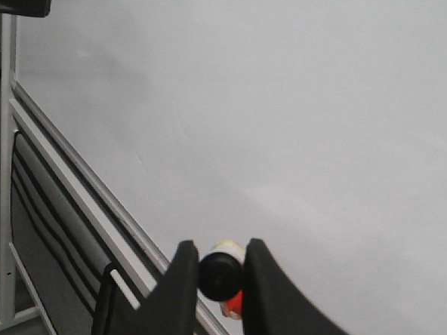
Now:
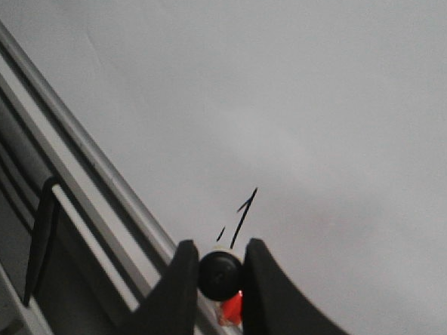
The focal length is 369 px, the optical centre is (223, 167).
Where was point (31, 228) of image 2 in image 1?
[93, 310]
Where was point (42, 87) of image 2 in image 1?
[104, 193]
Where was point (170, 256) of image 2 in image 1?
[206, 320]
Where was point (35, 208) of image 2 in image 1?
[97, 292]
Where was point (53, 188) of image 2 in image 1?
[112, 272]
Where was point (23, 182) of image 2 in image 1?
[87, 270]
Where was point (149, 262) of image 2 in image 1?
hidden
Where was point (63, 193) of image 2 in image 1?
[120, 276]
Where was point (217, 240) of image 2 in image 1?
hidden
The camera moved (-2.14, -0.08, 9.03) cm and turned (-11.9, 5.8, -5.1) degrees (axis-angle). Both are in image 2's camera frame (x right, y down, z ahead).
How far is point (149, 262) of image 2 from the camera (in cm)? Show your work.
Same point in image 1: hidden, so can't triangulate
Depth by eye: about 31.8 cm
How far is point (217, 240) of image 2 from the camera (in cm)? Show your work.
Same point in image 1: hidden, so can't triangulate
Depth by eye: about 25.6 cm
